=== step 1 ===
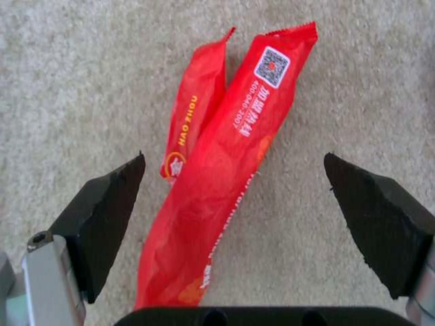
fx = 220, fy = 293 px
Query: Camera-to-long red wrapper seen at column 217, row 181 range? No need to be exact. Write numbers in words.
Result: Fifteen centimetres.
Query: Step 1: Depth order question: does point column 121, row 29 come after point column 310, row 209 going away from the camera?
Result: Yes.
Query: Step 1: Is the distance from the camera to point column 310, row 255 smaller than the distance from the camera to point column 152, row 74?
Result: Yes.
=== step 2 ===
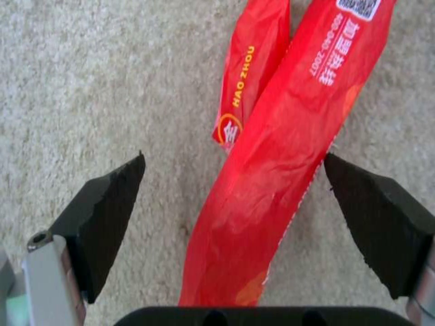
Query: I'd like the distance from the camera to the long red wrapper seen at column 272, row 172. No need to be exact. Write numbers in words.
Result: Eleven centimetres.
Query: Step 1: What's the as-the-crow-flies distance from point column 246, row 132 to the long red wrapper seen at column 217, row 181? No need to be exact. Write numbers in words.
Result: Three centimetres.
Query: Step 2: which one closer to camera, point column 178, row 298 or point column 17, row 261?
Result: Point column 178, row 298.
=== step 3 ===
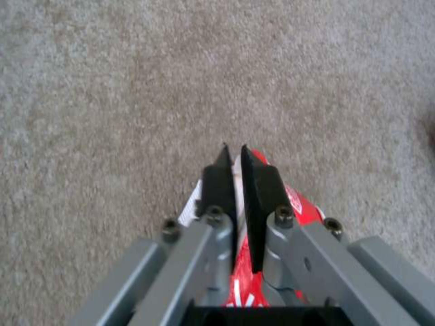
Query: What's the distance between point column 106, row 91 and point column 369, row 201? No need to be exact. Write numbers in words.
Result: Twenty-six centimetres.
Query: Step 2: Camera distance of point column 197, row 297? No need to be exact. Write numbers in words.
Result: Twelve centimetres.
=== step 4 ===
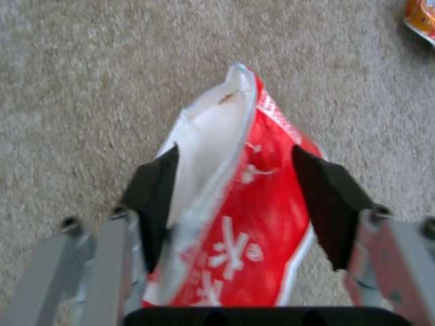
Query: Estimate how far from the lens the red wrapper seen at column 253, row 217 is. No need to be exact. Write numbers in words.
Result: Thirteen centimetres.
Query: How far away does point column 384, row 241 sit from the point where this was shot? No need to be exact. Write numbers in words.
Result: Seven centimetres.
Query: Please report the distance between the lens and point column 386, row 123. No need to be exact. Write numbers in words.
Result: Twenty centimetres.
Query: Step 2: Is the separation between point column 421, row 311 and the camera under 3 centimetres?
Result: No.
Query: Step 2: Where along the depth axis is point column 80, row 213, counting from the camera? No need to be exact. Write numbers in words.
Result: Seven centimetres.
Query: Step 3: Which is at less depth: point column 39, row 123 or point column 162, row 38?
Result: Point column 39, row 123.
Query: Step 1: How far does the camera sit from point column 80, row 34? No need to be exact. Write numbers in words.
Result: Twenty-three centimetres.
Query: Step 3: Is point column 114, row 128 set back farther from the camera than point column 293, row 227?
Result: Yes.
